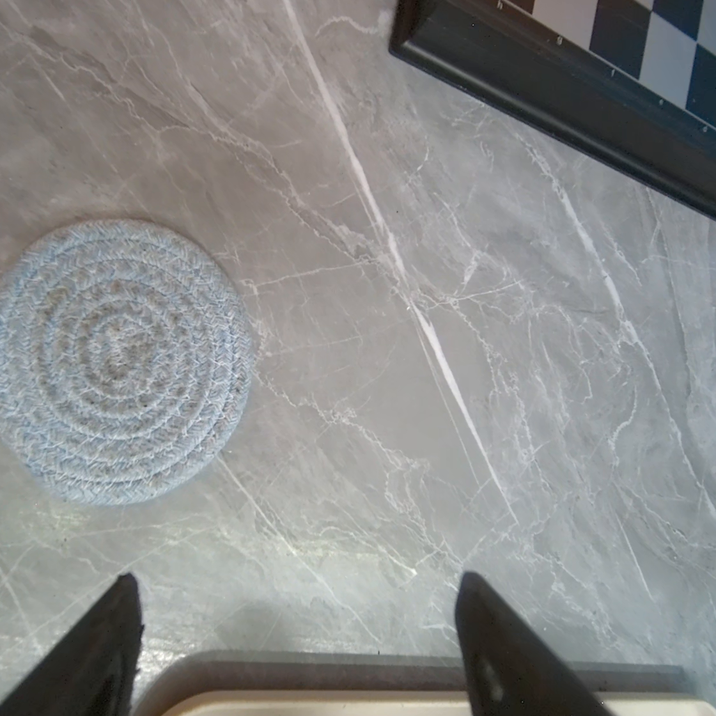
Which way is the blue-grey round coaster located at (117,357), left or right of the gripper jaws?
Answer:
left
Robot, how far forward along the gripper's axis is the blue-grey round coaster located at (117,357) from your fingertips?
Answer:
approx. 96 millimeters
